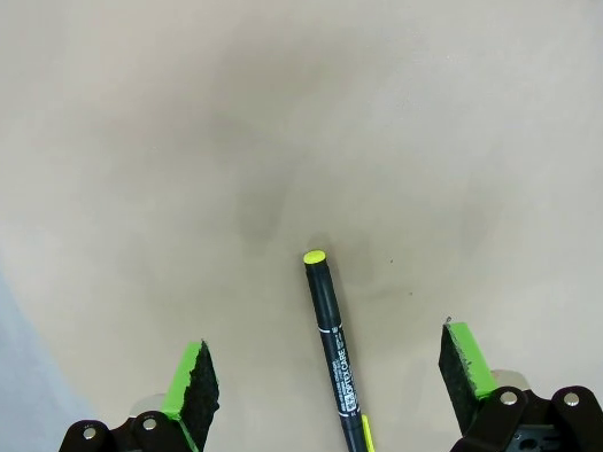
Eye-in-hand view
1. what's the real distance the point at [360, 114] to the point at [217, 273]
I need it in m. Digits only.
0.092
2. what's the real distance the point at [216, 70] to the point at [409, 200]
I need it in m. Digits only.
0.093
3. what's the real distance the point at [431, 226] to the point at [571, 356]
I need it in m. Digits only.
0.117
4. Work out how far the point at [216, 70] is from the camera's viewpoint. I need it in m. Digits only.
0.153
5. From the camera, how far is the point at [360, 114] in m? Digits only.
0.154
